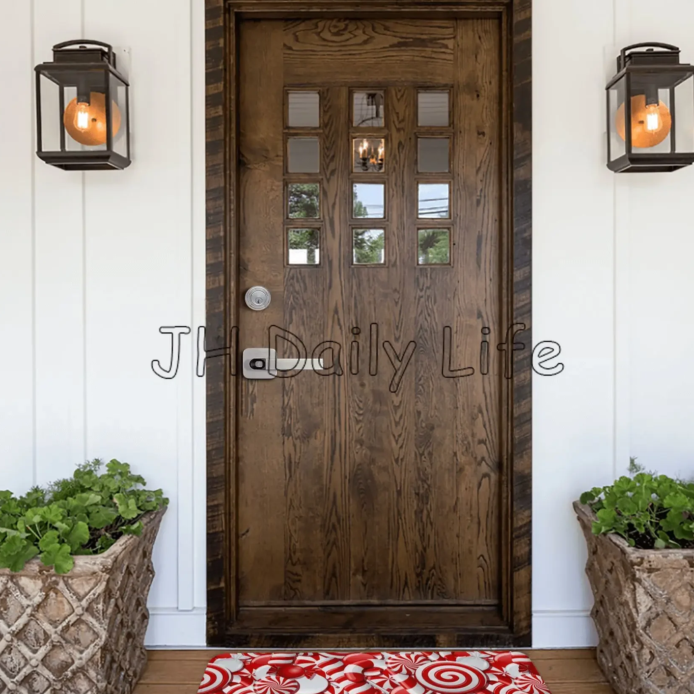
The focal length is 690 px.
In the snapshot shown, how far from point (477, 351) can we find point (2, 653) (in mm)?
1593

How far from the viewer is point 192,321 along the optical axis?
221 centimetres

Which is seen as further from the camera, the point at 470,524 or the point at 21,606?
the point at 470,524

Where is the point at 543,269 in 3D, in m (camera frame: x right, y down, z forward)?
(0.63, -0.25, 2.20)

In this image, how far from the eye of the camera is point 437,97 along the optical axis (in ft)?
7.56

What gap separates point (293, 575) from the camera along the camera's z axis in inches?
91.9

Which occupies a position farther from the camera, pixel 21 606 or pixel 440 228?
pixel 440 228

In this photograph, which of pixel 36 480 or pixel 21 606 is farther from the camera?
pixel 36 480

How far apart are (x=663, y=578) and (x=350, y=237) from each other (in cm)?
137

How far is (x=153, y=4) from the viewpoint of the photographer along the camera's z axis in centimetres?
219

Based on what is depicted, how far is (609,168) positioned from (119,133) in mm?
1506

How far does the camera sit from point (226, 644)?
86.9 inches

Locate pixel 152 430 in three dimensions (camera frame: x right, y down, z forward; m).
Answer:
(-0.62, 0.27, 2.22)

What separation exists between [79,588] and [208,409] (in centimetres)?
69

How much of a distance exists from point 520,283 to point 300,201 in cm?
78

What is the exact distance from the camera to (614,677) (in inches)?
74.6

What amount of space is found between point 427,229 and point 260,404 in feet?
2.66

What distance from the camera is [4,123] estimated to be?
7.25 ft

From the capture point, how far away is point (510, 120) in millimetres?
2214

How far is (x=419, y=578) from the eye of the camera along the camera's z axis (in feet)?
7.63

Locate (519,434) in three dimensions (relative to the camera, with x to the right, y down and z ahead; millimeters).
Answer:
(550, 278, 2186)
